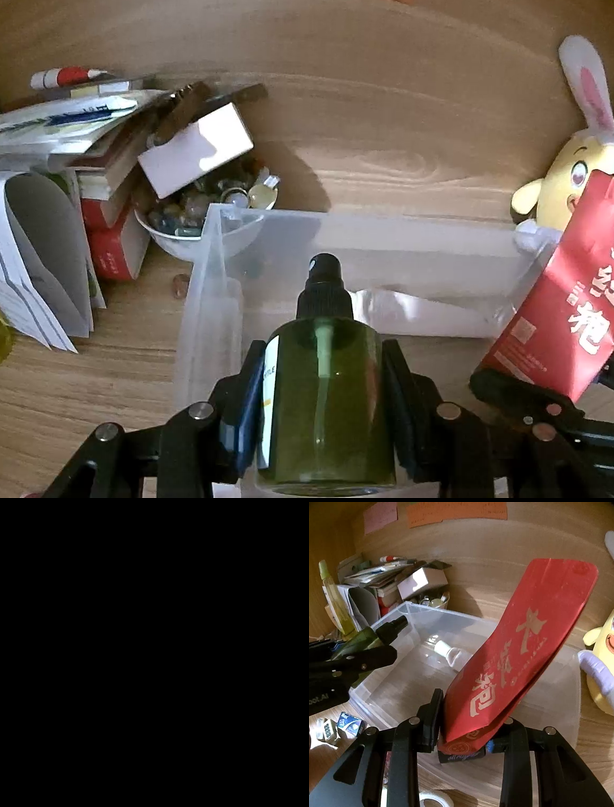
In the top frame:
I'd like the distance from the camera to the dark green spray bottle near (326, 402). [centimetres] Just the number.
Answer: 7.9
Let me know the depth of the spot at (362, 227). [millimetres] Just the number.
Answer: 192
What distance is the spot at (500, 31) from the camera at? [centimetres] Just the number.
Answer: 20.9
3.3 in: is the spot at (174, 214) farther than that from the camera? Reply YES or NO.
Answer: YES
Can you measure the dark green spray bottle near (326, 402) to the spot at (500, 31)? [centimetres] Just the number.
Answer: 32.4
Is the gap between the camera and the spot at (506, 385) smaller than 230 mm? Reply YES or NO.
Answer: YES
